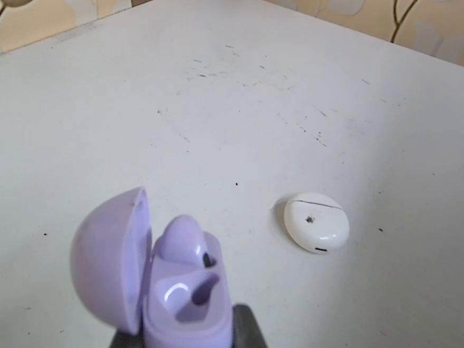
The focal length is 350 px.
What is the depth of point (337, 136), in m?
0.388
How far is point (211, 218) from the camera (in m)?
0.288
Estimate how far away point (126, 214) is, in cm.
9.5
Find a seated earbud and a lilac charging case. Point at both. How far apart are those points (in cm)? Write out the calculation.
Seated earbud: pixel (181, 245), depth ≈ 9.9 cm
Lilac charging case: pixel (139, 290), depth ≈ 8.5 cm
Difference in the image plane ≈ 1.1 cm
Depth difference = 9.9 − 8.5 = 1.4 cm
Distance = √(difference in the image plane² + depth difference²) = √(1.1² + 1.4²) = 1.8 cm
